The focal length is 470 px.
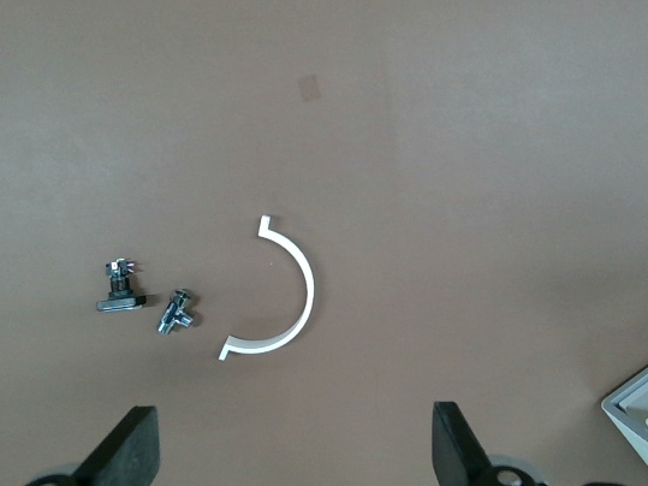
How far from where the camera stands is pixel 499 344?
2.005 feet

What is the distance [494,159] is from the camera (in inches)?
22.77

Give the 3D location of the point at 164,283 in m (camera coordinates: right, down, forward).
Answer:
(-0.207, 0.052, 0.604)

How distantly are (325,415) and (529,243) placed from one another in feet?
1.150

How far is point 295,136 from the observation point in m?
0.577

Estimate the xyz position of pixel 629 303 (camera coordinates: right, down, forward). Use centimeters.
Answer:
(39.9, 7.9, 60.2)

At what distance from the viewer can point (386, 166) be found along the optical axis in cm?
58.1

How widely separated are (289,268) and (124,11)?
0.372 meters

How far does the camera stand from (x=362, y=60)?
563 millimetres

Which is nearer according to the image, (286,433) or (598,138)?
(598,138)

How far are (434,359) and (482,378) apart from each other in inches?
2.77

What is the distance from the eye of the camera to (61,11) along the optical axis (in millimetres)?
558

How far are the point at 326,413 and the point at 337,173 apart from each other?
0.318 m

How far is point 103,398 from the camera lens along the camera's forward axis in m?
0.626

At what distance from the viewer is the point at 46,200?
59.0cm

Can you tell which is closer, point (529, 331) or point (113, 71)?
point (113, 71)

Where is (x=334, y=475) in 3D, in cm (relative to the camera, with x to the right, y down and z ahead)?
(1.5, 31.9, 63.9)

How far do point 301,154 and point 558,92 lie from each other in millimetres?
326

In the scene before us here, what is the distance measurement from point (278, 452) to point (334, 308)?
21.7 cm

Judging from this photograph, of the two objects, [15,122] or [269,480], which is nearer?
[15,122]

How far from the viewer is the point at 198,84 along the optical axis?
568mm
